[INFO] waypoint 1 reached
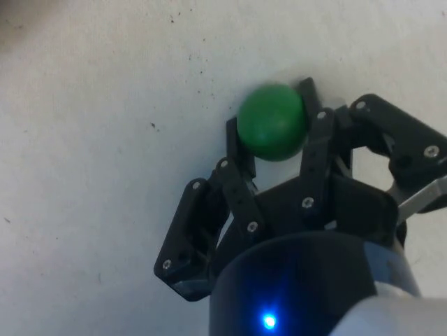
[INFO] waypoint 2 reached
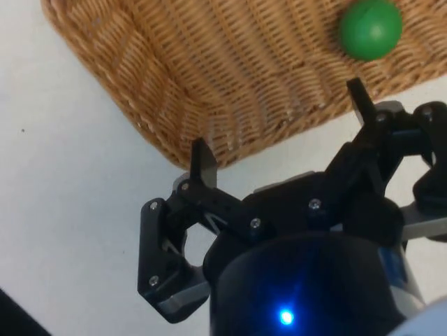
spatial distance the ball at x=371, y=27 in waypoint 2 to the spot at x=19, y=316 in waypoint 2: 57 cm
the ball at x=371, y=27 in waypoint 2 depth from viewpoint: 30 cm
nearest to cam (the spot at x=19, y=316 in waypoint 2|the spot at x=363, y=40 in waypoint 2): the spot at x=363, y=40 in waypoint 2
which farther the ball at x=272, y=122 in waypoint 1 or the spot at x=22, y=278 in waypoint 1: the spot at x=22, y=278 in waypoint 1
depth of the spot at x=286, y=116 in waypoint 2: 33 cm
